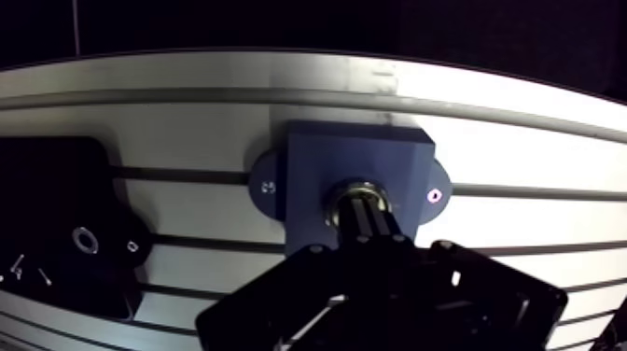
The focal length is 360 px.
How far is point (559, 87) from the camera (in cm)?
17.6
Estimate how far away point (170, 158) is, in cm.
20.4
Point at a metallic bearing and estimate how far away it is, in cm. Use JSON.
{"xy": [357, 189], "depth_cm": 17.7}
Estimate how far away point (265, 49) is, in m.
0.18
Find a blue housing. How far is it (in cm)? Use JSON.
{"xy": [308, 159], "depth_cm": 17.5}
